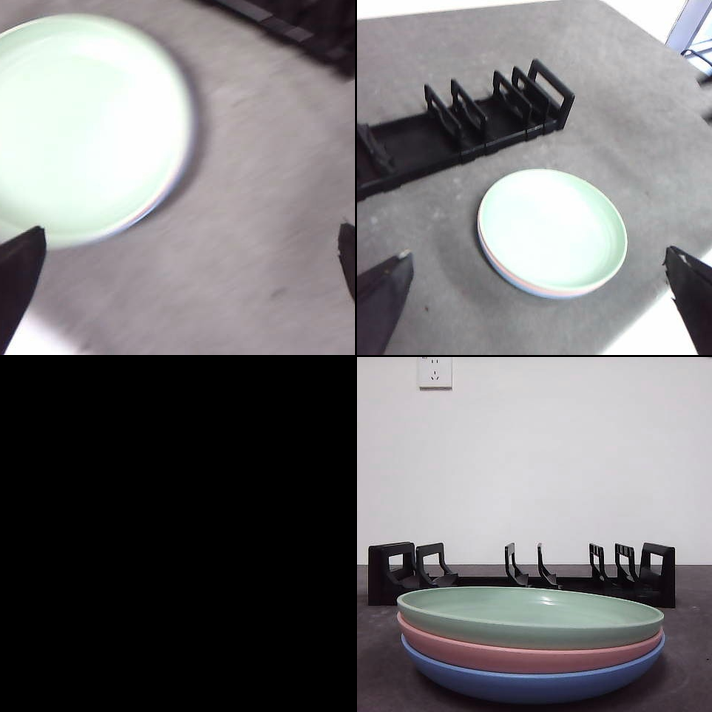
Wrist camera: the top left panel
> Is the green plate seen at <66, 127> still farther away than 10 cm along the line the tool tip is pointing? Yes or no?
Yes
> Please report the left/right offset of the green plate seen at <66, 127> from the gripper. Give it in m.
Just about 0.114 m left.
